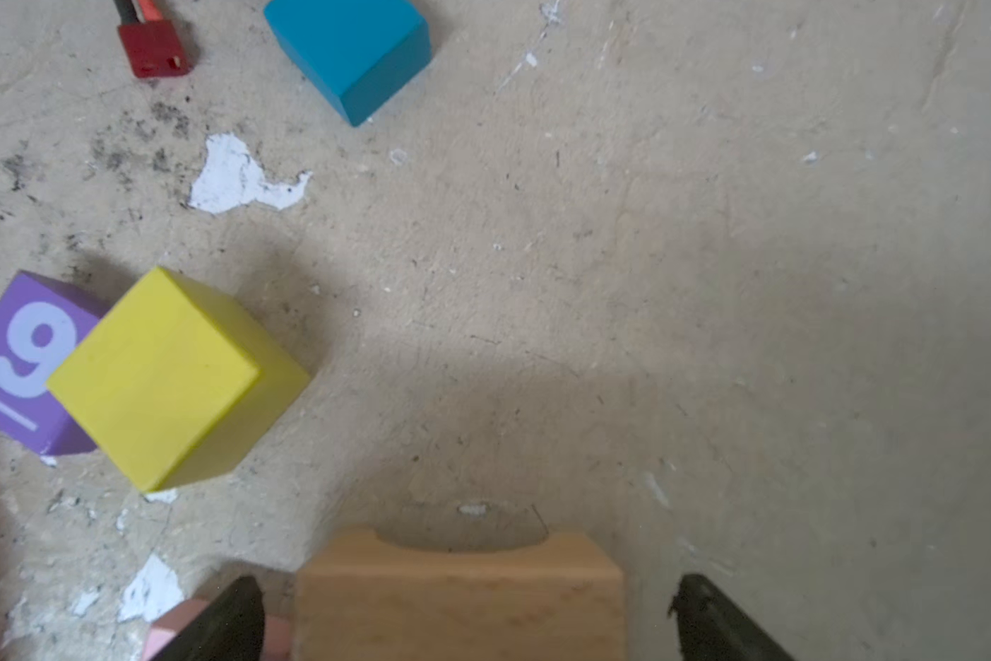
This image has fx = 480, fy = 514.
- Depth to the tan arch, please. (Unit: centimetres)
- I'd estimate 7.6 centimetres.
